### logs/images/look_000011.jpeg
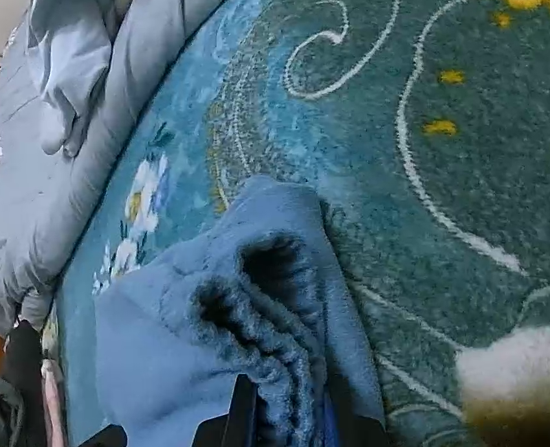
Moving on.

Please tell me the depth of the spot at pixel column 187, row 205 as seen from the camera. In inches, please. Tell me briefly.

It's about 10.2 inches away.

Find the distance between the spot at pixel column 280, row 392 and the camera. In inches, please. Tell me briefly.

Maybe 4.3 inches.

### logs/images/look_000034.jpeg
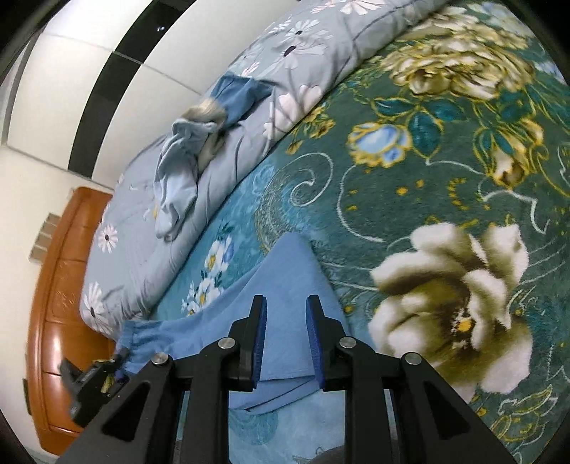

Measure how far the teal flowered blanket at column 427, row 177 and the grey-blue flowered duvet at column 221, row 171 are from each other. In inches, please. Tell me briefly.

Straight line: 13.7 inches.

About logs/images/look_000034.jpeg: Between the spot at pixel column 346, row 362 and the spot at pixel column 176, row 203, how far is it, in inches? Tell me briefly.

About 17.6 inches apart.

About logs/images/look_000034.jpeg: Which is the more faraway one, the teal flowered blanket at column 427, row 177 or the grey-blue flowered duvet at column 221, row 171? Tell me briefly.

The grey-blue flowered duvet is further.

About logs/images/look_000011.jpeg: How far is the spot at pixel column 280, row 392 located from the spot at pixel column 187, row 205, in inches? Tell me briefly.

My estimate is 6.8 inches.

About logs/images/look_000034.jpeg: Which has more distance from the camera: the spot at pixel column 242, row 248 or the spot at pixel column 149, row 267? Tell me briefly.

The farther one is the spot at pixel column 149, row 267.

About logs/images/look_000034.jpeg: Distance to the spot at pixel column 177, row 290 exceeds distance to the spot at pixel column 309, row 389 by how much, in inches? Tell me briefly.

My estimate is 12.4 inches.

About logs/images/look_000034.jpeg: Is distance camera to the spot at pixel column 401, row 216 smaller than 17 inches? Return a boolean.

true

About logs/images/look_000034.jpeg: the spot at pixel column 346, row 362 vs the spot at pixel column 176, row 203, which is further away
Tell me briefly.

The farther one is the spot at pixel column 176, row 203.

